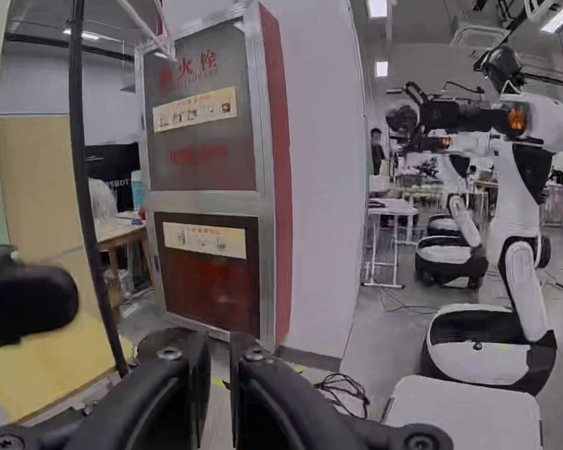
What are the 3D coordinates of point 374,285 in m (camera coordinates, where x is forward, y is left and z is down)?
(2.241, -0.807, 0.502)

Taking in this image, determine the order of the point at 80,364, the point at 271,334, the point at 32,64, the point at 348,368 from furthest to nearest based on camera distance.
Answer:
1. the point at 32,64
2. the point at 348,368
3. the point at 271,334
4. the point at 80,364

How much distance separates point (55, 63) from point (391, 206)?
558.2 cm

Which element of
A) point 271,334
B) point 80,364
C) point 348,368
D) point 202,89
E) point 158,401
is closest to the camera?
point 158,401

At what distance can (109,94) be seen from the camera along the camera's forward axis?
4333mm

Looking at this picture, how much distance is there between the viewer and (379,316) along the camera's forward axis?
5.906ft

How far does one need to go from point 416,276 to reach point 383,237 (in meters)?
0.659

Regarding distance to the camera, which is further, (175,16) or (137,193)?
(137,193)

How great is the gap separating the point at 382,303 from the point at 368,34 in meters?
4.297

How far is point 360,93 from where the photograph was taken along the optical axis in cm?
100.0

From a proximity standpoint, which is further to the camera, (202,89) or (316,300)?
(316,300)

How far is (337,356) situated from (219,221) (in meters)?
0.890

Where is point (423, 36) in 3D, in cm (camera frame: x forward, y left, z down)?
(381.4, -277.6, -325.4)

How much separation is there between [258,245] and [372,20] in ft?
14.489

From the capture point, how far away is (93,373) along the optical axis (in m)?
0.373

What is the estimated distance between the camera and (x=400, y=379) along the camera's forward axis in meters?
1.204

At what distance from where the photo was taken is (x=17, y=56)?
2.357m

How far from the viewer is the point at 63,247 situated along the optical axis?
938 mm

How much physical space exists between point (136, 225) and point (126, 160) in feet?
5.865

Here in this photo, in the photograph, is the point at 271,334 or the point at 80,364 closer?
the point at 80,364

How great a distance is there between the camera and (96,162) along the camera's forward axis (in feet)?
7.917

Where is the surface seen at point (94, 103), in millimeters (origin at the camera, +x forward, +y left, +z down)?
(4010, 3452, -2371)

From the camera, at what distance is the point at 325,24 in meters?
0.952
